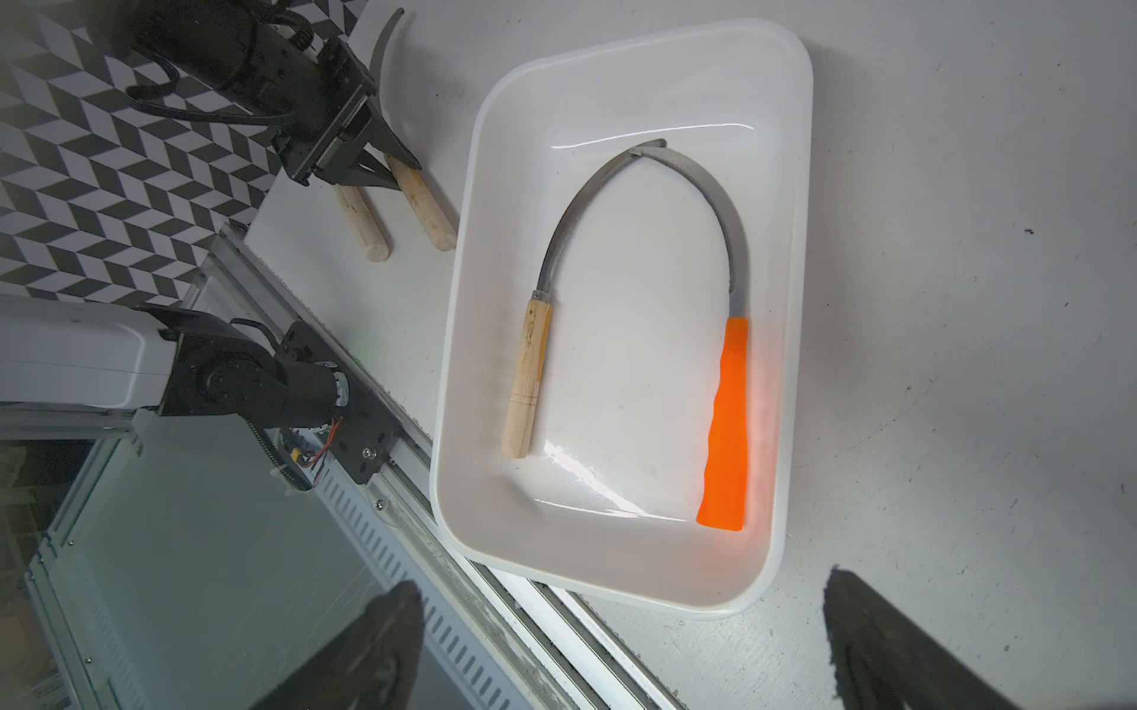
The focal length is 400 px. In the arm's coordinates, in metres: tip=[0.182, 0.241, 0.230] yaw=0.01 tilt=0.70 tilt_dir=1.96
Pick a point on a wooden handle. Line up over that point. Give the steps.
Wooden handle: at (525, 381)
Going straight down, the gripper lands at: (678, 491)
Error right in the image ≈ -0.118 m
Error up in the image ≈ 0.079 m
Image right, in the arm's axes = (cos(yaw), sin(yaw)) = (cos(0.01), sin(0.01)) = (1.000, 0.010)
Image up, in the arm's axes = (-sin(yaw), cos(yaw)) = (-0.010, 1.000)
Move = error right × image right + error up × image up = -0.118 × (1.000, 0.010) + 0.079 × (-0.010, 1.000) = (-0.119, 0.078) m
Target = tip + move = (0.182, 0.241) + (-0.119, 0.078) = (0.063, 0.319) m
Distance to move = √((-0.119)² + 0.078²) = 0.142 m
Already lined up (within 0.02 m)? 0.142 ≥ 0.02, so no
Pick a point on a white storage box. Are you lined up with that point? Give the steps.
White storage box: at (467, 245)
Going straight down, the gripper lands at: (678, 491)
Error right in the image ≈ -0.147 m
Error up in the image ≈ 0.172 m
Image right, in the arm's axes = (cos(yaw), sin(yaw)) = (cos(0.01), sin(0.01)) = (1.000, 0.010)
Image up, in the arm's axes = (-sin(yaw), cos(yaw)) = (-0.010, 1.000)
Move = error right × image right + error up × image up = -0.147 × (1.000, 0.010) + 0.172 × (-0.010, 1.000) = (-0.149, 0.171) m
Target = tip + move = (0.182, 0.241) + (-0.149, 0.171) = (0.033, 0.412) m
Distance to move = √((-0.149)² + 0.171²) = 0.227 m
Lined up (within 0.02 m)? 0.227 ≥ 0.02, so no
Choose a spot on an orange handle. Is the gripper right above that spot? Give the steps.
Orange handle: at (725, 425)
Going straight down, the gripper lands at: (678, 491)
Error right in the image ≈ 0.035 m
Error up in the image ≈ 0.046 m
Image right, in the arm's axes = (cos(yaw), sin(yaw)) = (cos(0.01), sin(0.01)) = (1.000, 0.010)
Image up, in the arm's axes = (-sin(yaw), cos(yaw)) = (-0.010, 1.000)
Move = error right × image right + error up × image up = 0.035 × (1.000, 0.010) + 0.046 × (-0.010, 1.000) = (0.035, 0.046) m
Target = tip + move = (0.182, 0.241) + (0.035, 0.046) = (0.217, 0.287) m
Distance to move = √(0.035² + 0.046²) = 0.058 m
Lined up (within 0.02 m)? 0.058 ≥ 0.02, so no
